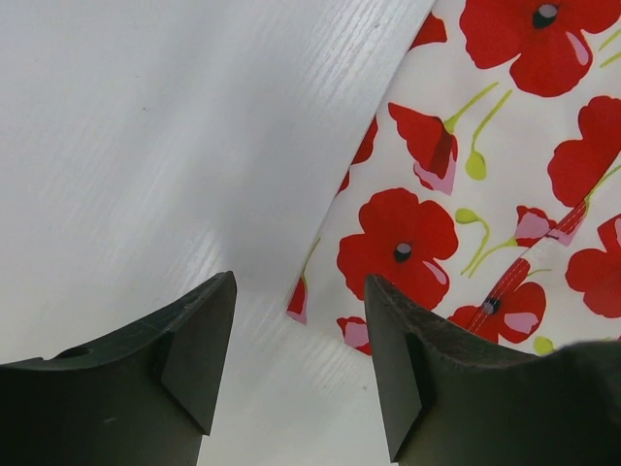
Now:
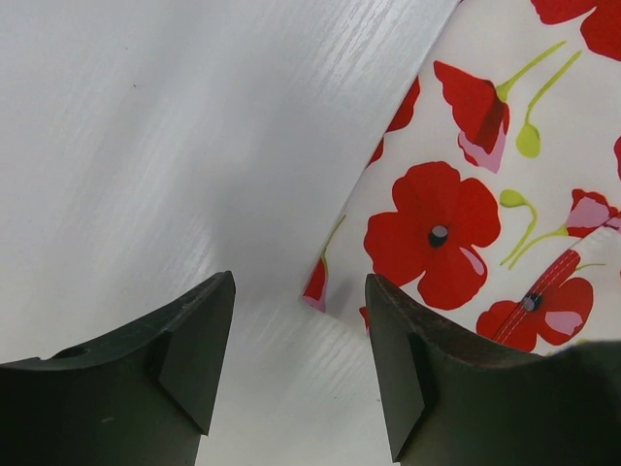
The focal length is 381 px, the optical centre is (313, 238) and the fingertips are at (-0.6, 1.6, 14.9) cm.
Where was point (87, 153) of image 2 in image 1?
[102, 168]
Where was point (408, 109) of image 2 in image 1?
[369, 144]
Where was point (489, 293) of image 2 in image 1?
[452, 300]
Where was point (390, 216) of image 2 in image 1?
[358, 237]
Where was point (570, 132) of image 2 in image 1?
[510, 157]
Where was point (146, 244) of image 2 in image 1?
[154, 247]
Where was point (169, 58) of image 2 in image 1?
[174, 85]
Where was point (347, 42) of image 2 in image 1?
[330, 69]
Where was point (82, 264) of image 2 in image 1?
[96, 267]
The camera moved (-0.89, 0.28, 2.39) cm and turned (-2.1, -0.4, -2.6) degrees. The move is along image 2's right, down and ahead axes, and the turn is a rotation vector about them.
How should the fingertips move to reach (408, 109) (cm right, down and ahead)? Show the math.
In image 1: (369, 144)
Lens distortion: small
With the camera's turn undone = (369, 144) rotated by (2.1, 0.4, 2.6) degrees = (377, 132)
Disparity in x = 377 - 408 = -31 px
Pixels from centre = 377 - 313 = 64 px
Depth = (focal length * move right - pixels from centre * move ahead) / disparity = (381 * (-0.89) - 64 * 2.39) / (-31) = (-339.09 - 152.96) / (-31) = -492.05 / (-31) = 15.9 cm
Right of the camera = (x - centre x) * depth / focal length = (408 - 313) * 15.9 / 381 = 4.0 cm
Down from the camera = (y - centre y) * depth / focal length = (109 - 238) * 15.9 / 381 = -5.4 cm
Offset = (right, down, depth) - fingertips = (4.0, -5.4, 15.9) - (-0.6, 1.6, 14.9) = (4.6, -7.0, 1.0) cm
Is that point where the fingertips would close? no
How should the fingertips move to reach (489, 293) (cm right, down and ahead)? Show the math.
In image 1: (452, 300)
Lens distortion: small
With the camera's turn undone = (452, 300) rotated by (2.1, 0.4, 2.6) degrees = (452, 292)
Disparity in x = 452 - 489 = -37 px
Pixels from centre = 452 - 313 = 139 px
Depth = (focal length * move right - pixels from centre * move ahead) / disparity = (381 * (-0.89) - 139 * 2.39) / (-37) = (-339.09 - 332.21) / (-37) = -671.3 / (-37) = 18.1 cm
Right of the camera = (x - centre x) * depth / focal length = (489 - 313) * 18.1 / 381 = 8.4 cm
Down from the camera = (y - centre y) * depth / focal length = (293 - 238) * 18.1 / 381 = 2.6 cm
Offset = (right, down, depth) - fingertips = (8.4, 2.6, 18.1) - (-0.6, 1.6, 14.9) = (9.0, 1.0, 3.2) cm
Is that point where the fingertips would close? no
